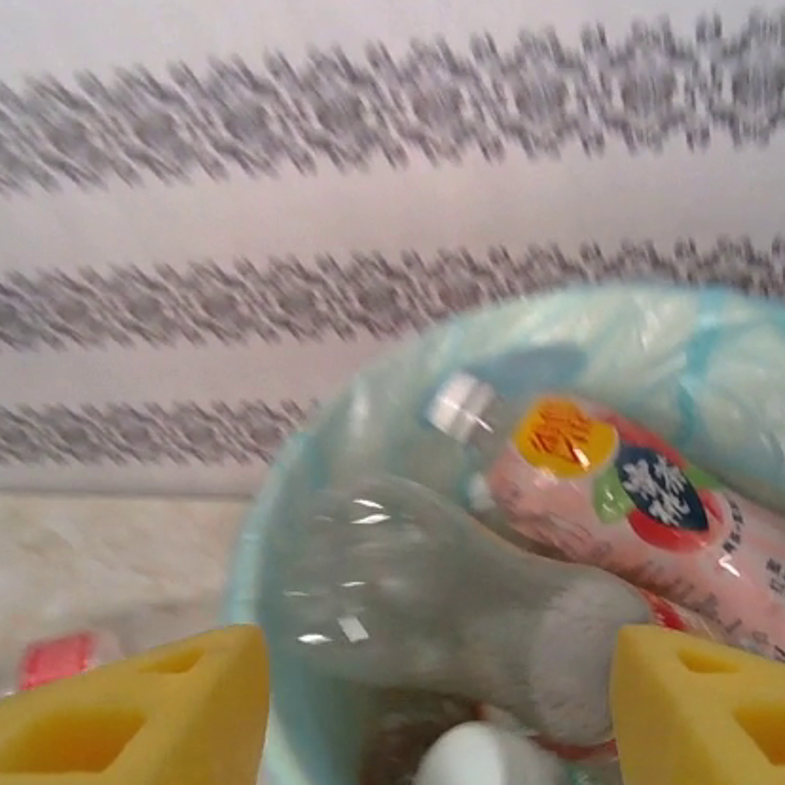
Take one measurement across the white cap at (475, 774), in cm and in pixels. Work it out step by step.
True size ≈ 4.4 cm
Opposite edges: (418, 774), (565, 774)
Size in the image = 565 − 418 = 147 px
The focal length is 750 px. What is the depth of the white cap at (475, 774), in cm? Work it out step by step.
Depth = focal length × true size ÷ size in the image = 750 × 4.4 ÷ 147 = 22.4 cm
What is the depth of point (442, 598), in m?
0.232
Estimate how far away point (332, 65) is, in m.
0.426
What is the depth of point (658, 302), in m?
0.330
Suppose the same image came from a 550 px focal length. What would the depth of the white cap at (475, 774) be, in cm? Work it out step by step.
Depth = focal length × true size ÷ size in the image = 550 × 4.4 ÷ 147 = 16.5 cm
